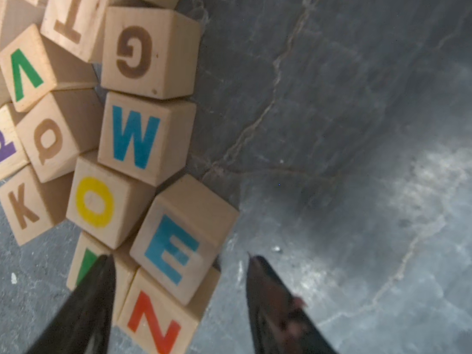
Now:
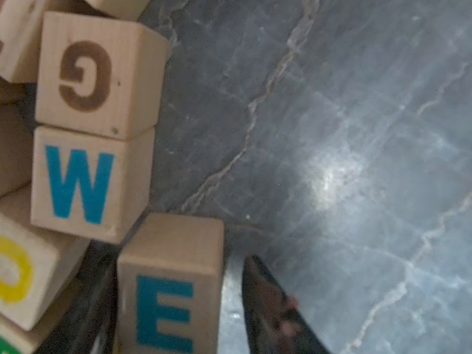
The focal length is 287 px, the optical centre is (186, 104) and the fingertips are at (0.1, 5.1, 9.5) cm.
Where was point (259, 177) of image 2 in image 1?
[289, 125]
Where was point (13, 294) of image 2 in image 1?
[101, 220]
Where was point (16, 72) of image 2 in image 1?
[91, 55]
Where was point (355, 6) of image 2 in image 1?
out of view
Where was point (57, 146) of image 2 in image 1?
[121, 107]
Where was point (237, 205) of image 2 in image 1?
[271, 151]
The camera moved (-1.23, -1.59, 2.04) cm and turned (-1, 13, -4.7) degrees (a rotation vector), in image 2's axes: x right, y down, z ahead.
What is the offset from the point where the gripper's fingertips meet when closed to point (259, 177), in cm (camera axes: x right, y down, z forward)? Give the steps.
Match in image 1: (289, 125)
Lens distortion: small
Corrected for the turn = (289, 125) rotated by (1, -13, 4.7) degrees = (218, 124)
Parallax in y = 124 - 177 = -53 px
Pixels from centre = 124 - 104 = 20 px
Depth = (focal length * move down - pixels from centre * move ahead) / parallax = (287 * (-1.59) - 20 * 2.04) / (-53) = (-456.33 - 40.8) / (-53) = -497.13 / (-53) = 9.4 cm
Right of the camera ≈ 2.4 cm
Down from the camera ≈ 2.2 cm
From the fingertips = (right, down, depth) - fingertips = (2.4, 2.2, 9.4) - (0.1, 5.1, 9.5) = (2.3, -2.9, -0.1) cm
Between the fingers? no
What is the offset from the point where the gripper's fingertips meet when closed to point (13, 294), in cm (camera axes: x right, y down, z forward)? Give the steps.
Match in image 1: (101, 220)
Lens distortion: small
Corrected for the turn = (101, 220) rotated by (1, -13, 4.7) degrees = (14, 215)
Parallax in y = 215 - 294 = -79 px
Pixels from centre = 215 - 104 = 111 px
Depth = (focal length * move down - pixels from centre * move ahead) / parallax = (287 * (-1.59) - 111 * 2.04) / (-79) = (-456.33 - 226.44) / (-79) = -682.77 / (-79) = 8.6 cm
Right of the camera ≈ -5.2 cm
Down from the camera ≈ 5.3 cm
From the fingertips = (right, down, depth) - fingertips = (-5.2, 5.3, 8.6) - (0.1, 5.1, 9.5) = (-5.3, 0.2, -0.9) cm
Between the fingers? no
